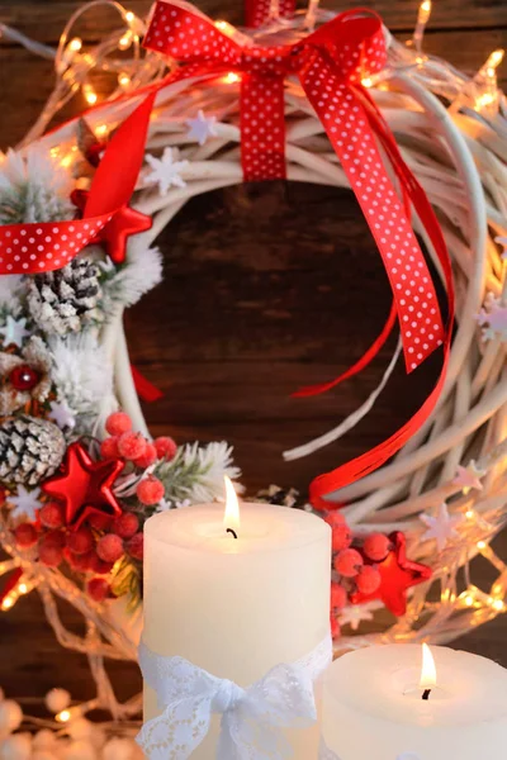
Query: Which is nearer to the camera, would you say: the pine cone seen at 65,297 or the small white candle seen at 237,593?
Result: The small white candle.
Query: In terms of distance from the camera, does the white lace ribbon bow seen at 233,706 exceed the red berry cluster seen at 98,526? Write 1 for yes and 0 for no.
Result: 0
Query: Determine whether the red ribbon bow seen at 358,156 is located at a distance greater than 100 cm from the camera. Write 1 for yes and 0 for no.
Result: 0
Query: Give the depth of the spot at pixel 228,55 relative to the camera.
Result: 60.3 cm.
